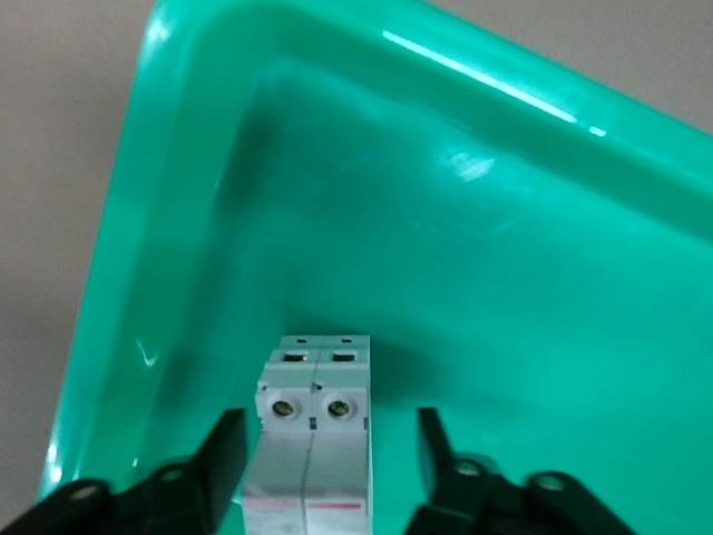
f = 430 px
Looking at this photo, is the point at (176, 476) or the breaker at pixel (313, 436) farther from where the picture was taken? Tell me briefly.
the breaker at pixel (313, 436)
From the camera, how far is the point at (492, 33)? Answer in a sentence.
It's 132 millimetres away.
The point at (250, 39) is how far from the camera? Answer in a sentence.
The point at (250, 39) sits about 130 millimetres away.
For this image, determine the depth of the point at (631, 148). Tell me briefly.
126 millimetres.
Identify the one closer to the camera: the point at (668, 152) or the point at (628, 346). Tell me briefly.
Going with the point at (668, 152).
The point at (658, 320) — depth? Tell me briefly.
Looks like 166 millimetres.
